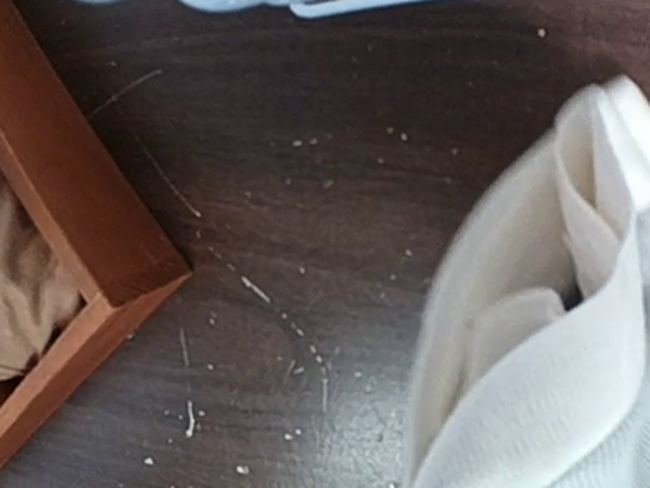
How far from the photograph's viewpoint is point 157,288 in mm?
172

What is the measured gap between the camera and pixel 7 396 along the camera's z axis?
18.4 cm

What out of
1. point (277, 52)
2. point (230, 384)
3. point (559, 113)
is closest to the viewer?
point (559, 113)

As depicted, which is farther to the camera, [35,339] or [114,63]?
[114,63]

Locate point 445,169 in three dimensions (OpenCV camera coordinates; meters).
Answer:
(0.036, -0.023, 0.165)

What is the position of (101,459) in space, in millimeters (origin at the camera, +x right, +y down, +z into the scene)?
(-103, 95, 226)

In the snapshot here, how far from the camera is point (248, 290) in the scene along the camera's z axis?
0.623 feet

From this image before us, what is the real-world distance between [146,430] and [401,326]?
117mm

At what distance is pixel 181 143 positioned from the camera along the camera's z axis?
0.187 m

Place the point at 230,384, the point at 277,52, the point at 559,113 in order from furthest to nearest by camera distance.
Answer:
the point at 230,384, the point at 277,52, the point at 559,113

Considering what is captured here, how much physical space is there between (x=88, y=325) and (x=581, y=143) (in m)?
0.147

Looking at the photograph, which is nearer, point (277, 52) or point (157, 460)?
point (277, 52)

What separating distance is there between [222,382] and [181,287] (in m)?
0.038

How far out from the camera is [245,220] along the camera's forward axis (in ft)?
0.609

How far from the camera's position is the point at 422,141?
6.52 inches

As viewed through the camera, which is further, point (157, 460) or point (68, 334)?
point (157, 460)

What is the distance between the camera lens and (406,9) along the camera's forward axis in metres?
0.160

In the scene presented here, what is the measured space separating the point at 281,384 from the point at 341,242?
0.056 m

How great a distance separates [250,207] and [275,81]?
0.138 feet

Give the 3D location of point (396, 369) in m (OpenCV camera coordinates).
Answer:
(0.023, 0.042, 0.181)

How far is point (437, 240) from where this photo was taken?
0.170m

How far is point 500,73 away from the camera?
0.156 m

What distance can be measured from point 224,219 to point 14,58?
0.332 ft
